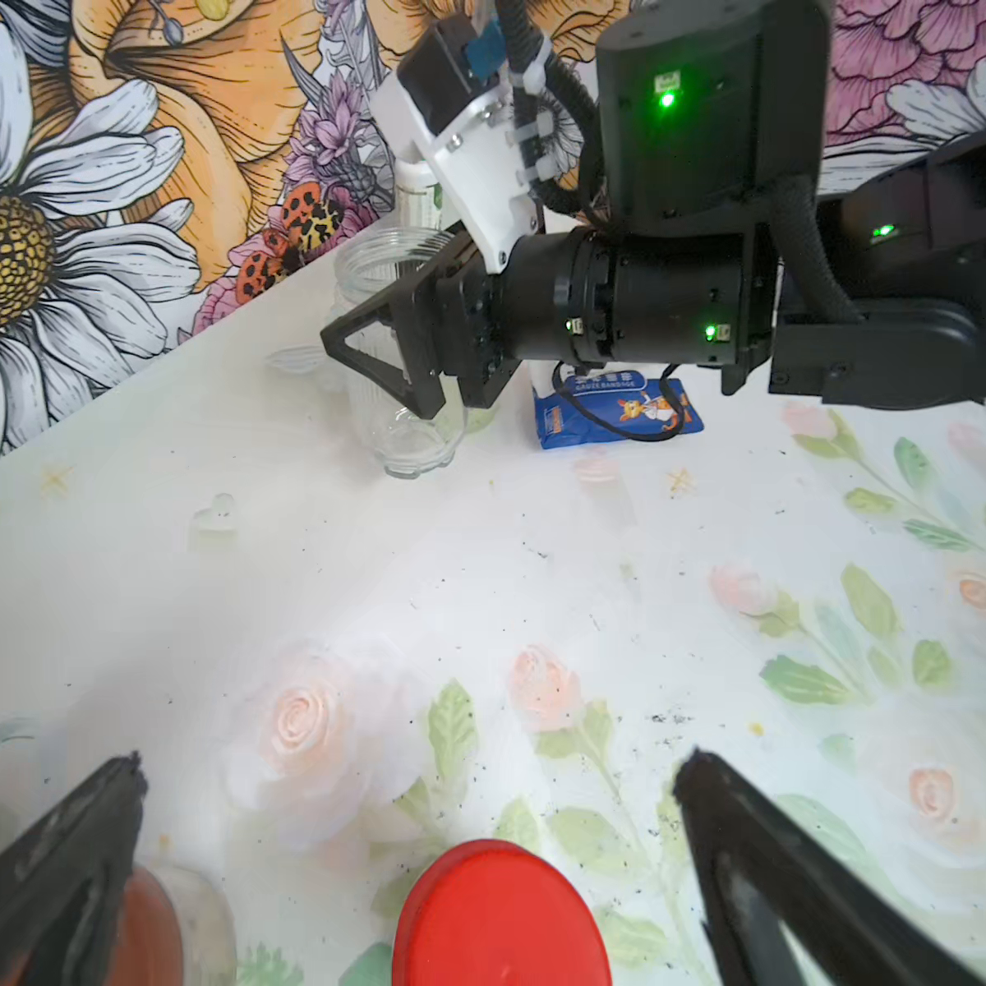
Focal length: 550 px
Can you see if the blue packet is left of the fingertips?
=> No.
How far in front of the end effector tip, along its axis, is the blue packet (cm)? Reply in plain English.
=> Along the tool axis, the blue packet sits beyond the tool tip by 36.5 centimetres.
